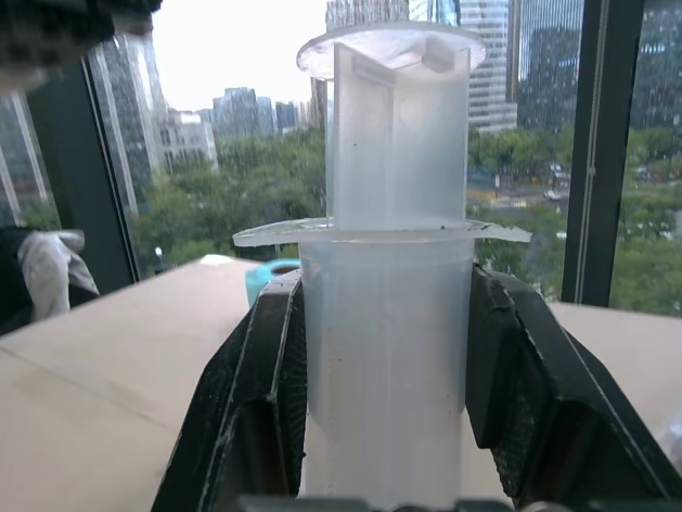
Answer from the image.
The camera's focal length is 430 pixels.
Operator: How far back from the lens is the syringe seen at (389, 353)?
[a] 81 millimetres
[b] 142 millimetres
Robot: [a]
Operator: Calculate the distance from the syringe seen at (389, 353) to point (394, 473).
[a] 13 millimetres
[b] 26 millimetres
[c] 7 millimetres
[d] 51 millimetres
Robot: [b]
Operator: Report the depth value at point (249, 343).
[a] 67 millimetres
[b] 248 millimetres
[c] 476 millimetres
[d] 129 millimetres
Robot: [a]
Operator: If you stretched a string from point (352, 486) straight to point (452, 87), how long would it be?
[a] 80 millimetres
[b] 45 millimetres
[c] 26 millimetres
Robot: [a]
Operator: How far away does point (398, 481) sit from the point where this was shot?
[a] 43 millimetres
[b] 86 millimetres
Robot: [b]
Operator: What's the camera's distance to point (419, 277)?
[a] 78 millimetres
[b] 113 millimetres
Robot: [a]
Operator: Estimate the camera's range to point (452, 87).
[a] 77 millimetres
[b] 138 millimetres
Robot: [a]
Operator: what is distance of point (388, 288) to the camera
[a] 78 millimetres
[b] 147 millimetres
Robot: [a]
